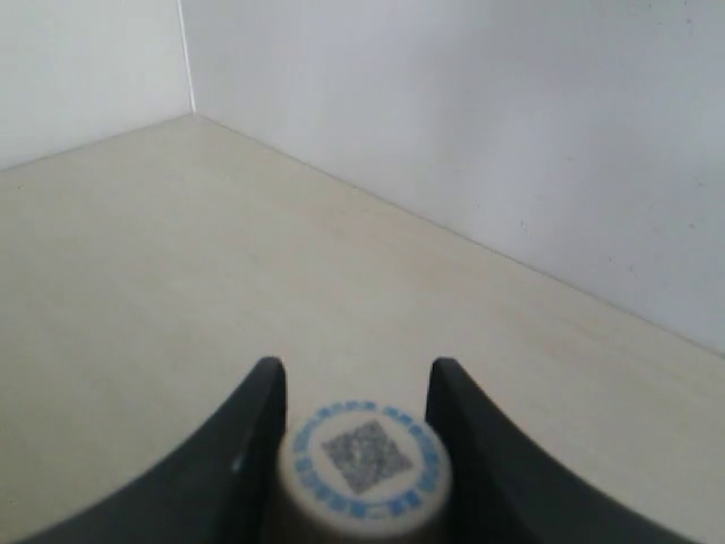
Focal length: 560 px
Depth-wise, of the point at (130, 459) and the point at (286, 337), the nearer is the point at (130, 459).
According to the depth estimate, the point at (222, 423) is 8.9 cm from the camera.
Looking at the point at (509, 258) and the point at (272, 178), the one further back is the point at (272, 178).
